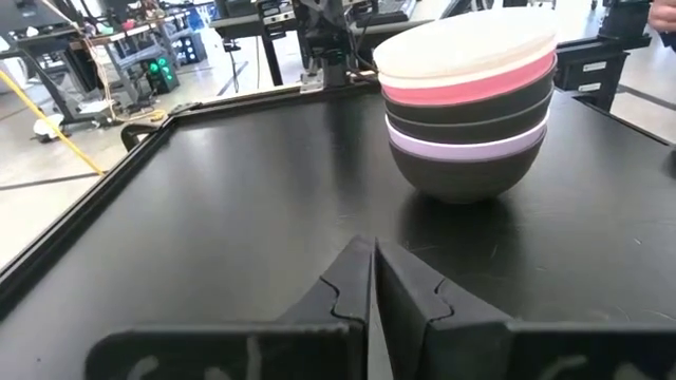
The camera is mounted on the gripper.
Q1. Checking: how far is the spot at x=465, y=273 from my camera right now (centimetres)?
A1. roughly 29 centimetres

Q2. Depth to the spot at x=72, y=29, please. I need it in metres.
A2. roughly 3.50 metres

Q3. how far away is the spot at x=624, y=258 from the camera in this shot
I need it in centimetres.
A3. roughly 27 centimetres

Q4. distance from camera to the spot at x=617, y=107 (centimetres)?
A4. roughly 229 centimetres

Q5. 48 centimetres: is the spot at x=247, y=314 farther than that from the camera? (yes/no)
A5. no

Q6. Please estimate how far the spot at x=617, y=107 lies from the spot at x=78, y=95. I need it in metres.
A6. roughly 5.07 metres

